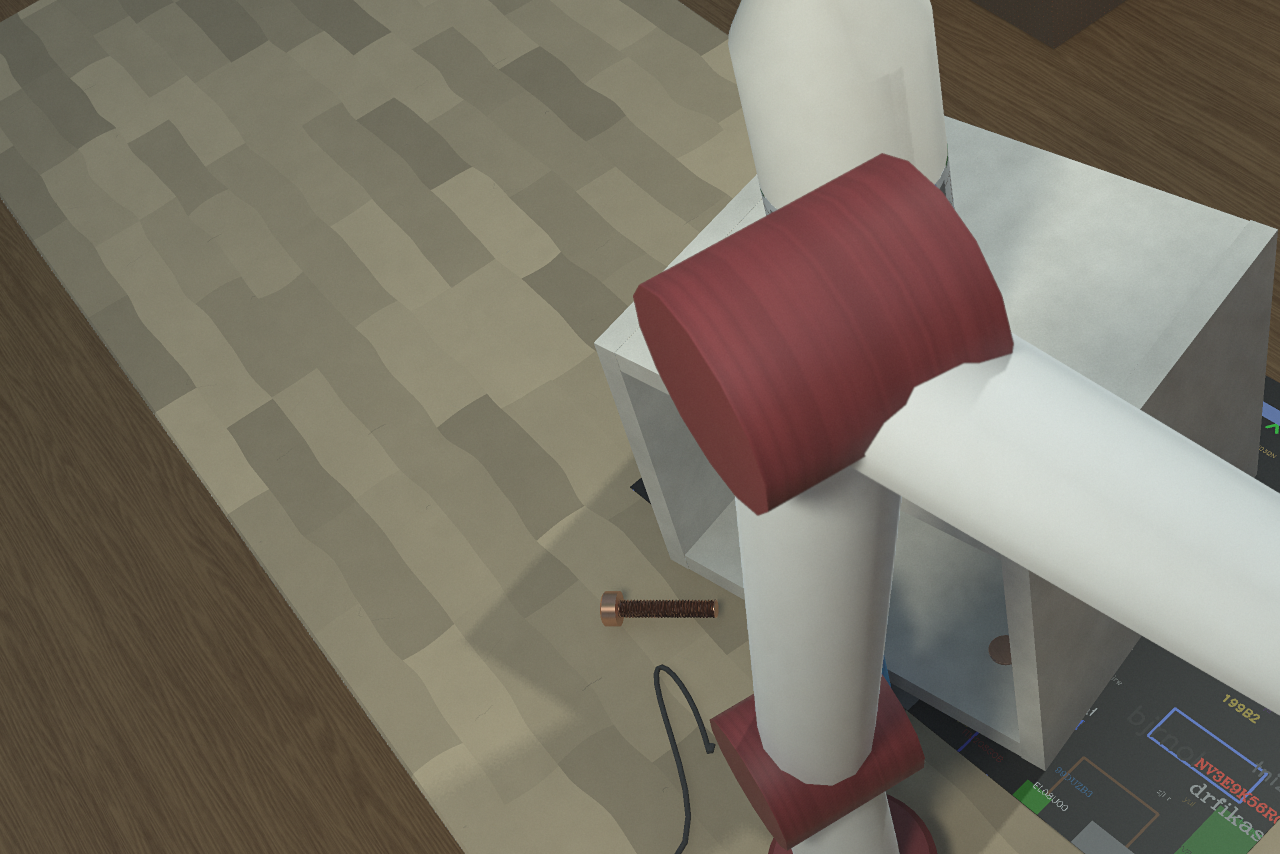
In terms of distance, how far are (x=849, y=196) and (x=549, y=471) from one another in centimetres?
76.7

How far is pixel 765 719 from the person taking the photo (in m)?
0.76

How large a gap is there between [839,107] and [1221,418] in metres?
0.38

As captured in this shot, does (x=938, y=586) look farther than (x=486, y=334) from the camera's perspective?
No

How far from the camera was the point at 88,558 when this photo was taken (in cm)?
212.2

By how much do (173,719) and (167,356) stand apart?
698mm

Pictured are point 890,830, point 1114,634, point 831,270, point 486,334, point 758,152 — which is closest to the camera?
point 831,270

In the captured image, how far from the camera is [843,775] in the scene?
80.3 cm

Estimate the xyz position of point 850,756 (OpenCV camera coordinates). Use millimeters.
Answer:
(95, 148, 779)

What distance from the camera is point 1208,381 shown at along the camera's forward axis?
0.94 metres

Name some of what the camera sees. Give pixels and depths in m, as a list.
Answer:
- bolt [651, 608]: 1.102 m

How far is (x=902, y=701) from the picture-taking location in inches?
40.85

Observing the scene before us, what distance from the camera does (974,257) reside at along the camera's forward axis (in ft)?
1.48

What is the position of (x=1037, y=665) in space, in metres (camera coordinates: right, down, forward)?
(0.207, 0.124, 0.904)

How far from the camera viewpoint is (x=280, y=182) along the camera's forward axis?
1.48 metres

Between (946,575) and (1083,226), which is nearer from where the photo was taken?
(1083,226)

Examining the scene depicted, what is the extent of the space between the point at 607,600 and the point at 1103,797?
0.33 meters

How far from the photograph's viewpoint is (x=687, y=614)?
1.10 meters
